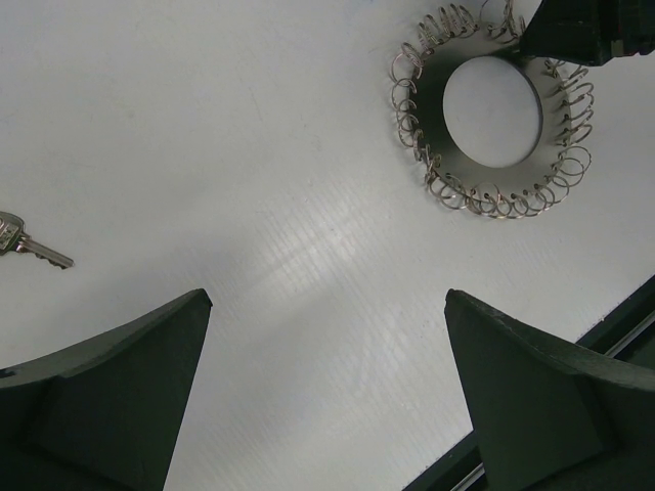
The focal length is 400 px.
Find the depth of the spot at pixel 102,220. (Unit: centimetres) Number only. 24.1
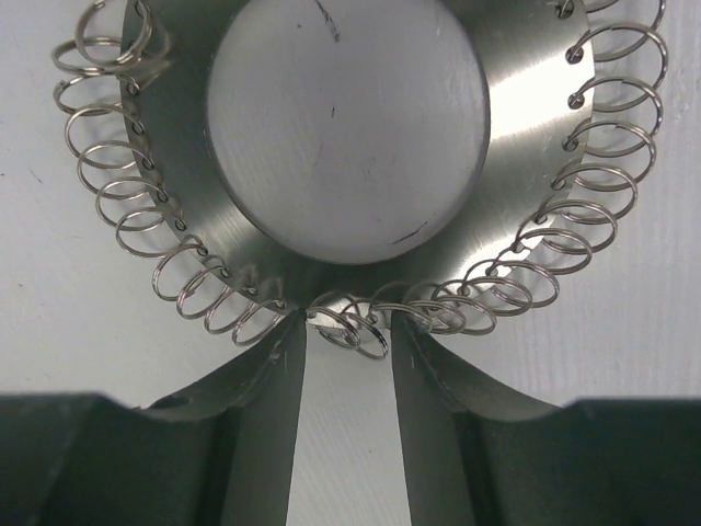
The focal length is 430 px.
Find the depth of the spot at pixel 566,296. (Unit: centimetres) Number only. 14.7
